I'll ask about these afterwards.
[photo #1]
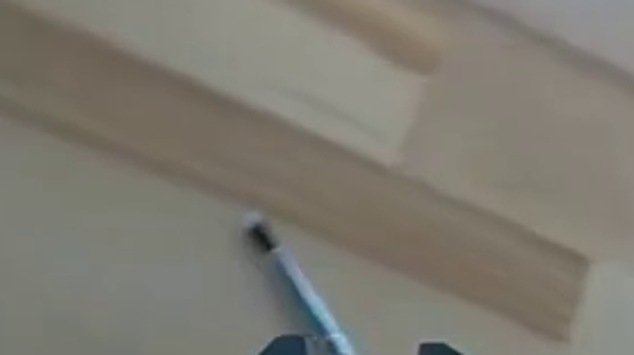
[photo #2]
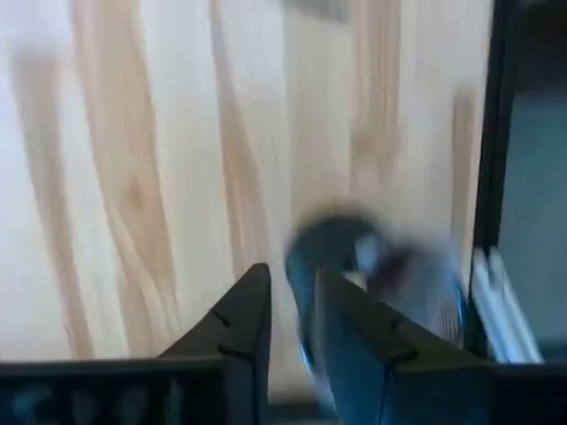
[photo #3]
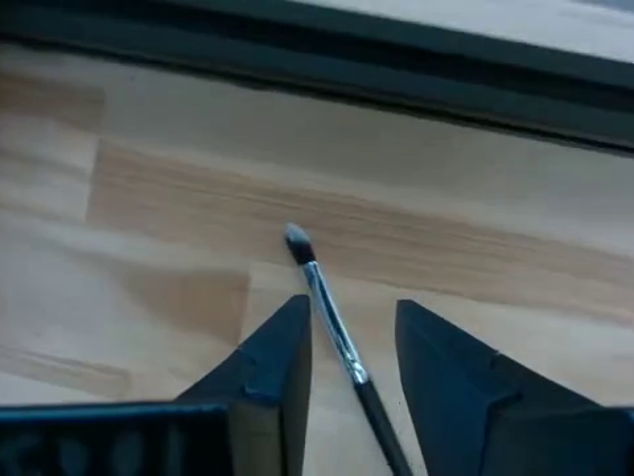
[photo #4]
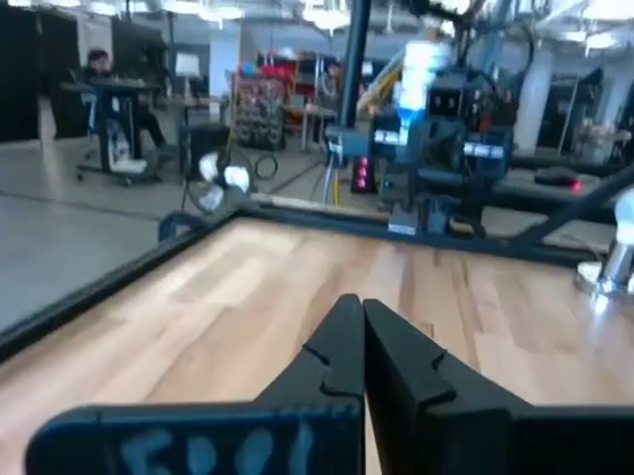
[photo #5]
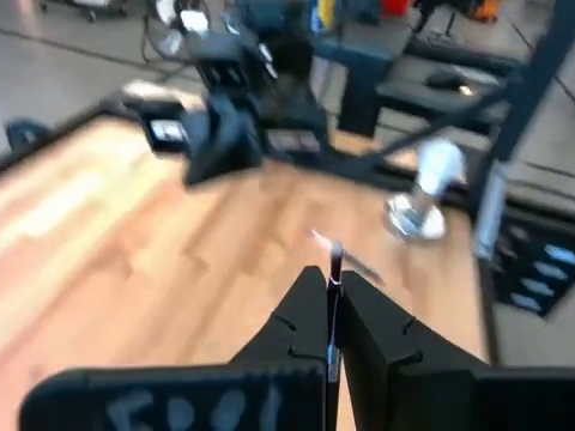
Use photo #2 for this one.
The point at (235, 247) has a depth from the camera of 28 cm.
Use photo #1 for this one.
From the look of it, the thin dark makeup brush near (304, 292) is 15 cm from the camera.
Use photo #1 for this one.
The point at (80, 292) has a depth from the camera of 14 cm.
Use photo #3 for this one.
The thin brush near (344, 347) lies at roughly 13 cm from the camera.
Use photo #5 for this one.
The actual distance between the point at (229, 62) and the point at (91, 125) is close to 52 cm.
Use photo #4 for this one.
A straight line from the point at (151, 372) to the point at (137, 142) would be 351 cm long.
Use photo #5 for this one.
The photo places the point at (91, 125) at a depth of 74 cm.
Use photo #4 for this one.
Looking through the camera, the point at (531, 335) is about 37 cm away.
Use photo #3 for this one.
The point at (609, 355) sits 13 cm from the camera.
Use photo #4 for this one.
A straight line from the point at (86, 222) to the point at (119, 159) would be 121 cm long.
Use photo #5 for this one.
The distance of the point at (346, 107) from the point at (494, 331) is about 66 cm.
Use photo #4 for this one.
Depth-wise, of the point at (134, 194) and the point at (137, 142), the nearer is the point at (134, 194).
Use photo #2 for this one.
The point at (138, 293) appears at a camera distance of 28 cm.
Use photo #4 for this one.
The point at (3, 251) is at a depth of 199 cm.
